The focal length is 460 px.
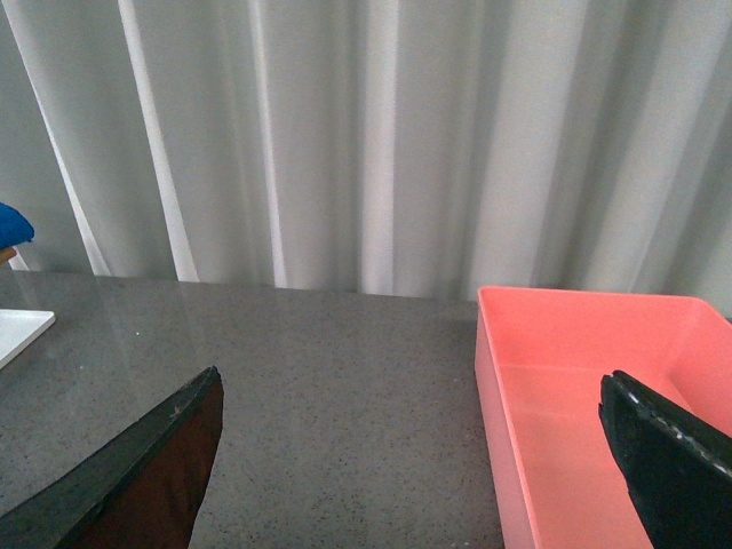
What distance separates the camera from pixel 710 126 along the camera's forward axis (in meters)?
0.521

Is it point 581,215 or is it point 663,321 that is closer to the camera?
point 663,321

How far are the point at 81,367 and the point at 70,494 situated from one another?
0.563 metres

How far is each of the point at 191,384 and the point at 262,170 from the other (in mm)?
579

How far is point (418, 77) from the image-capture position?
538 mm

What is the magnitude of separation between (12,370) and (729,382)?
0.775m

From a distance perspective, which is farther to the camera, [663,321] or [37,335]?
[37,335]

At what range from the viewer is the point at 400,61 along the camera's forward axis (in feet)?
1.723

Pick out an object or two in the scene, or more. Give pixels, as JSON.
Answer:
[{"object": "pink bin", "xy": [595, 390]}]

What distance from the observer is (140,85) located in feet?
1.830

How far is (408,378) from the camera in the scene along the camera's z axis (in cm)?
51.9

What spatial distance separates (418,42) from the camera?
518mm

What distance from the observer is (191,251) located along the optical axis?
0.684 metres

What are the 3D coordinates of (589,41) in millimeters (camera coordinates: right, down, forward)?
(250, -266, 503)

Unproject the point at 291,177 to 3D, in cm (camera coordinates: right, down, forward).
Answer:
(-10.2, -13.9, 61.8)

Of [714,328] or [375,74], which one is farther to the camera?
[375,74]

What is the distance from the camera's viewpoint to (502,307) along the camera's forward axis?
51.4 centimetres

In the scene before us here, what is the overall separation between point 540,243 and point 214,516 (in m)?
0.502
